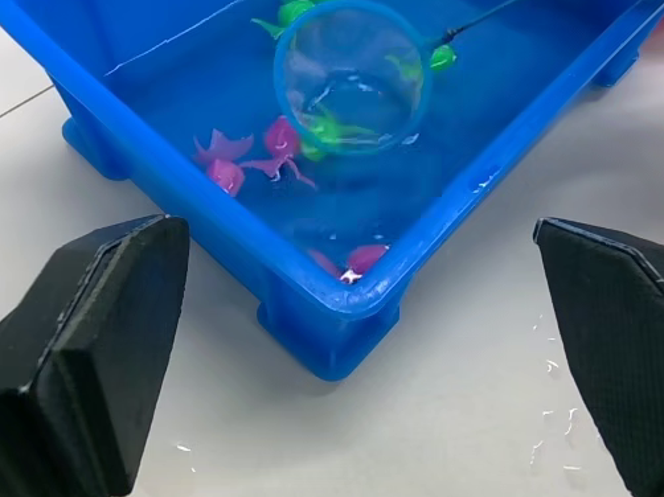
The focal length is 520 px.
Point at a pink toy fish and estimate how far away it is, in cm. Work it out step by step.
Location: (225, 173)
Endpoints: (212, 161), (239, 186)
Apparent span = √((239 - 212)² + (186 - 161)²) = 37 px
Actual span ≈ 1.8 cm
Distance = focal length × actual span / apparent span = 520 × 1.8 / 37 = 25.3 cm
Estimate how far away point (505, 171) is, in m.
0.183
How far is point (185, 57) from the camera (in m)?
0.275
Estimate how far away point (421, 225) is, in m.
0.164
